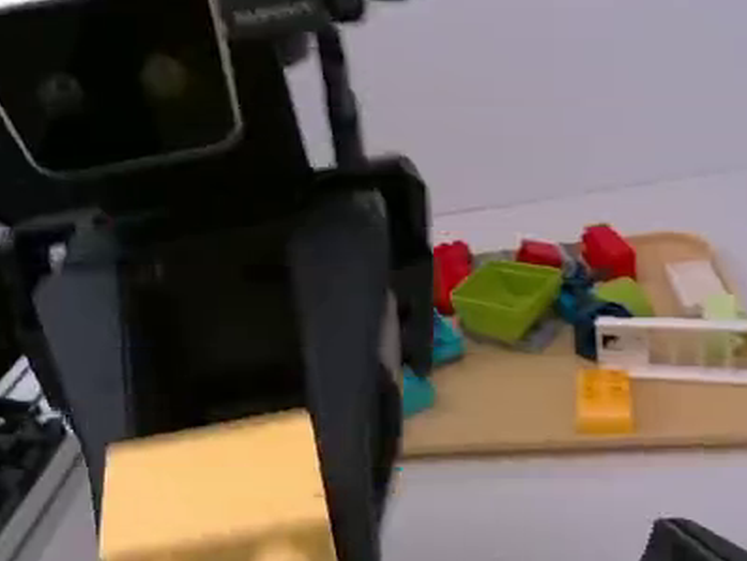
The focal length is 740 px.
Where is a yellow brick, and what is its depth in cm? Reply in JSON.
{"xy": [603, 402], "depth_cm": 46.1}
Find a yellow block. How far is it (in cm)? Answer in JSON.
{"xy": [222, 541], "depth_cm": 9.7}
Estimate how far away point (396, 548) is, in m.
0.430
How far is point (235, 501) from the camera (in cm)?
10.2
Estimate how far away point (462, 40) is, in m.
0.732
